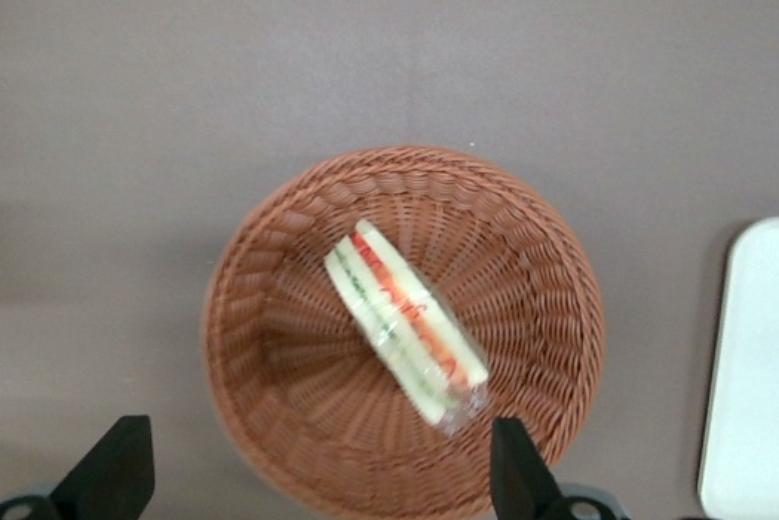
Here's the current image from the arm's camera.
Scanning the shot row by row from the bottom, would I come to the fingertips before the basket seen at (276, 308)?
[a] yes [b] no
[a] yes
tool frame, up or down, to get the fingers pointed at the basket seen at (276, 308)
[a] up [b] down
[b] down
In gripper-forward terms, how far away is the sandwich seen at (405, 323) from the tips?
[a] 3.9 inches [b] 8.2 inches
[b] 8.2 inches
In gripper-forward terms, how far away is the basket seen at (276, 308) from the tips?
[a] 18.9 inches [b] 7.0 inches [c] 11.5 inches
[c] 11.5 inches
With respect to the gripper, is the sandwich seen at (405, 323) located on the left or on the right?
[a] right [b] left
[a] right
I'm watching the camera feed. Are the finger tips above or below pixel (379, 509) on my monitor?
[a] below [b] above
[b] above
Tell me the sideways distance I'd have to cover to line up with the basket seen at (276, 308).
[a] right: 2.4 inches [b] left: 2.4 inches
[b] left: 2.4 inches
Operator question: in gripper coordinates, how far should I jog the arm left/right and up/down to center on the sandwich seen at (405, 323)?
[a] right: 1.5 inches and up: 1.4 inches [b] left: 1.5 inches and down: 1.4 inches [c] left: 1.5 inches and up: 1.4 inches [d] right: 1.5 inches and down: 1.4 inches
[d] right: 1.5 inches and down: 1.4 inches
